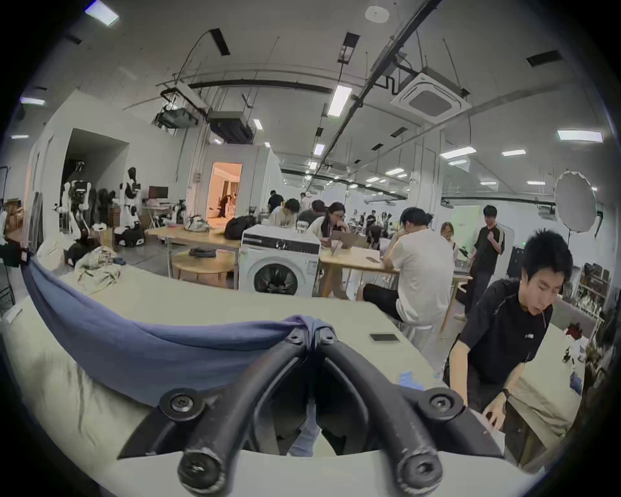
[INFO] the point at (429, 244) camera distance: 1036 mm
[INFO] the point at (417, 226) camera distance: 1157 mm
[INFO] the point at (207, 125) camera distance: 4726 mm
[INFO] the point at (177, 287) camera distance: 824 mm
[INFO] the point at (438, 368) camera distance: 1191 mm
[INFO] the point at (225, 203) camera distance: 6303 mm
